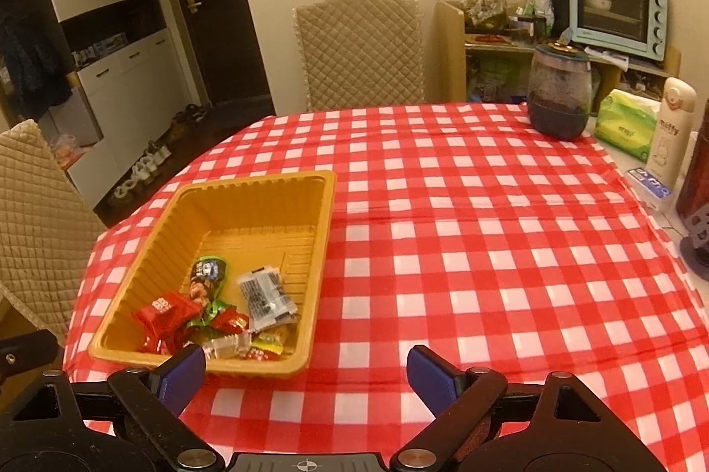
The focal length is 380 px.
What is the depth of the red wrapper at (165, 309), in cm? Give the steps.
Physical size: about 3.6 cm
Endpoints: (157, 298), (179, 328)
Apparent size = sqrt((179 - 157)^2 + (328 - 298)^2) = 37 px
Distance from the camera = focal length * physical size / apparent size = 380 * 3.6 / 37 = 37.0 cm
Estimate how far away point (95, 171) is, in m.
2.048
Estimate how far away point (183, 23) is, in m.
2.672
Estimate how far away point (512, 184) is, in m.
0.474
